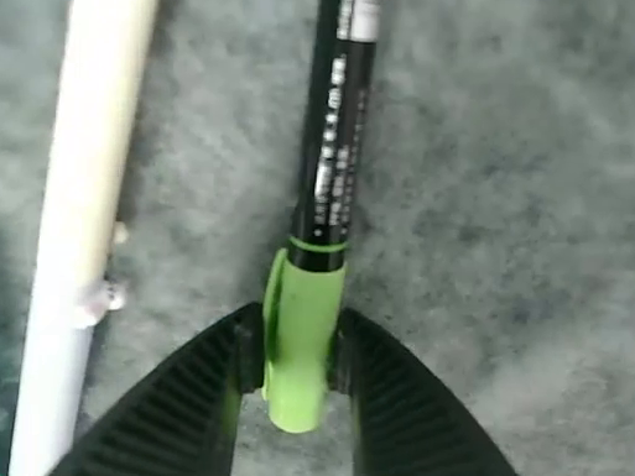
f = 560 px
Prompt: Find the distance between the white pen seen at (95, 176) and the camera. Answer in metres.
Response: 0.102m.

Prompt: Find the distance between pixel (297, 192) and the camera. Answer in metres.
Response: 0.115m.

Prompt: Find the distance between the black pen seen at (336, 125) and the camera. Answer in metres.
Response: 0.103m.

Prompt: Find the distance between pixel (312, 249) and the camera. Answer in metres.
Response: 0.113m.

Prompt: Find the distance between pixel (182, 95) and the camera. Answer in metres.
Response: 0.104m.

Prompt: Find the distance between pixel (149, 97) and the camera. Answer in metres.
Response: 0.107m.

